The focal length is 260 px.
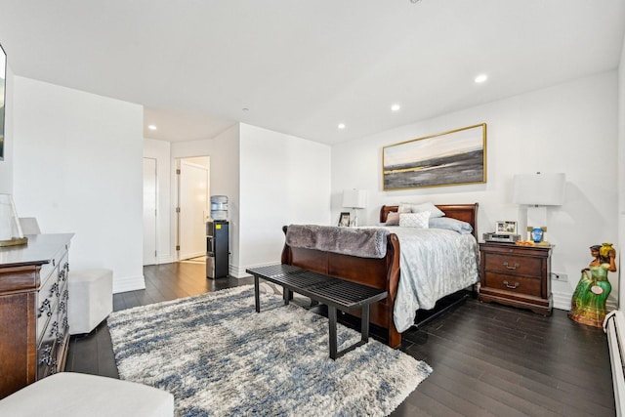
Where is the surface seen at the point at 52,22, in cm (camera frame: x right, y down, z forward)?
(-206, -147, 205)

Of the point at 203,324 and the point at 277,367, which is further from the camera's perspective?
the point at 203,324

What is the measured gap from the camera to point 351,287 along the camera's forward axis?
2201mm

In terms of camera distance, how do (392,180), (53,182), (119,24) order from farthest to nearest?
(392,180) > (53,182) > (119,24)

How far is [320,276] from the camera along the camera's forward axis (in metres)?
2.56

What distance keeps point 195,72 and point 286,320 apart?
2765 mm

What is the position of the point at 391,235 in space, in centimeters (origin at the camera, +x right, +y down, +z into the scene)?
(65, 23, 213)

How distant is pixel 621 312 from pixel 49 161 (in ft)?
19.6

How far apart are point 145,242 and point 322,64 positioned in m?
4.85

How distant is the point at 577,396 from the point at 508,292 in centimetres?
162

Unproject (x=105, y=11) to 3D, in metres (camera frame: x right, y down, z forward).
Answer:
(-1.54, -1.47, 1.93)

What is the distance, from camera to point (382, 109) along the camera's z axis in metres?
3.84

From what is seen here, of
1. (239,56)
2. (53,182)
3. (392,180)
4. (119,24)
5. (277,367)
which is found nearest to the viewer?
(277,367)

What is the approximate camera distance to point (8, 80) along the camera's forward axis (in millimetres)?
2648

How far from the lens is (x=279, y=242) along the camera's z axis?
16.2ft

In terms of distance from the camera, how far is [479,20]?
2014mm

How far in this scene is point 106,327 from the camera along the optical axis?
2.38 m

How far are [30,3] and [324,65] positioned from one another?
90.1 inches

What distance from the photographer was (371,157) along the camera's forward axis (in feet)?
16.7

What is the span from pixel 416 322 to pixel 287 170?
3.52m

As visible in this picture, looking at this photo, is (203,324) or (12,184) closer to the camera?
(203,324)

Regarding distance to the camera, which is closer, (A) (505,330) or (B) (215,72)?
(A) (505,330)

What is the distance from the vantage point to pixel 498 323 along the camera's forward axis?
2531mm
